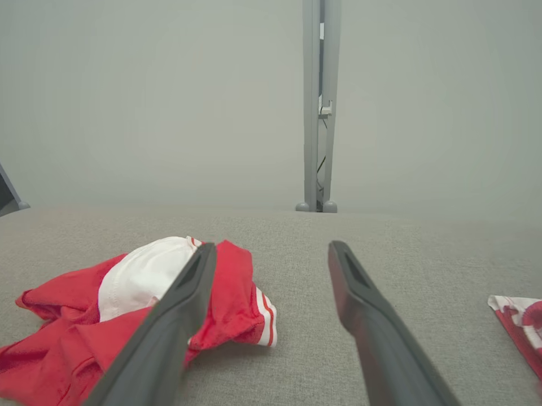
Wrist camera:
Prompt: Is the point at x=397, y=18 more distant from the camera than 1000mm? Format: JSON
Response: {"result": false}

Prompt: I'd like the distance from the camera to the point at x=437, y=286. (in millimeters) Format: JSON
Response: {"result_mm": 308}

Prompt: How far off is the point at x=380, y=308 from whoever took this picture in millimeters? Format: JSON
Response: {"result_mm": 77}

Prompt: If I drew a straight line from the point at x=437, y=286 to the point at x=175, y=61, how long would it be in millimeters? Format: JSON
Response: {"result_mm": 686}

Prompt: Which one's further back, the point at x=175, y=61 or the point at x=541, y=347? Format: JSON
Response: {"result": "point at x=175, y=61"}

